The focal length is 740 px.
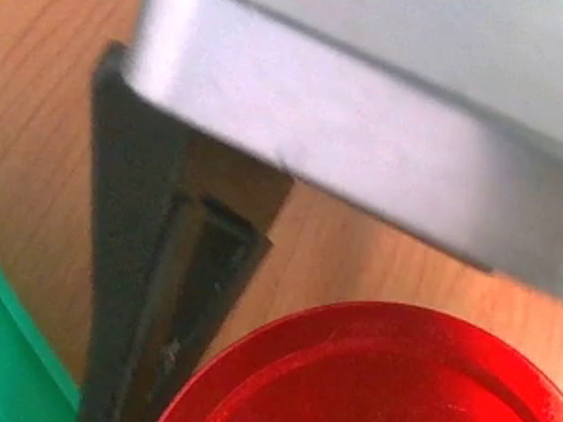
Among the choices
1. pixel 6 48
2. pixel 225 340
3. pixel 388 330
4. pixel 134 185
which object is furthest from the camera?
pixel 6 48

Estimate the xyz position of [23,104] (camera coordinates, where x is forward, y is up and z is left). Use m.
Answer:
(0.261, 0.034, 0.085)

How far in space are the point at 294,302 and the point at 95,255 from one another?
0.113 metres

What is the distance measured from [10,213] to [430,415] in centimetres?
18.3

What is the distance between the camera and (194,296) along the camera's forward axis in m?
0.147

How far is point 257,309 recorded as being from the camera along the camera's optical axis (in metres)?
0.227

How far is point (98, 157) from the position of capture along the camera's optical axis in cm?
11.9

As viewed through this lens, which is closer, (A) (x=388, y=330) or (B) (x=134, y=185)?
(A) (x=388, y=330)

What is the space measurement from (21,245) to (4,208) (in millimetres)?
15

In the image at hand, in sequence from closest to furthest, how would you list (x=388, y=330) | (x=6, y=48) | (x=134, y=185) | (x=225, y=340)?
(x=388, y=330), (x=134, y=185), (x=225, y=340), (x=6, y=48)

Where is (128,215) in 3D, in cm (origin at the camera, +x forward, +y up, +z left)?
(11.9, -0.1, 2.3)

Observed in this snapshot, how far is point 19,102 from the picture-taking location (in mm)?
262

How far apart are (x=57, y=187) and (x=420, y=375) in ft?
0.590

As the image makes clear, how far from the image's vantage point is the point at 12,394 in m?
0.163

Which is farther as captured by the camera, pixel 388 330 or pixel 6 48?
pixel 6 48

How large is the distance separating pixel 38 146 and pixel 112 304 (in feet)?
0.471

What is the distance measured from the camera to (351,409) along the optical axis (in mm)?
91

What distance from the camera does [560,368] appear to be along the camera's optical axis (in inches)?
8.71

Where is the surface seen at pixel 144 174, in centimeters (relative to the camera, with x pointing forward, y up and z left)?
(11.7, 0.5, 2.1)

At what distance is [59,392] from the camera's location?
0.171 metres

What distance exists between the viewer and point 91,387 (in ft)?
0.420

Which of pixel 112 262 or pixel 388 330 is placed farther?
pixel 112 262

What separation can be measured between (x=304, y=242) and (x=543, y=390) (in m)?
0.154
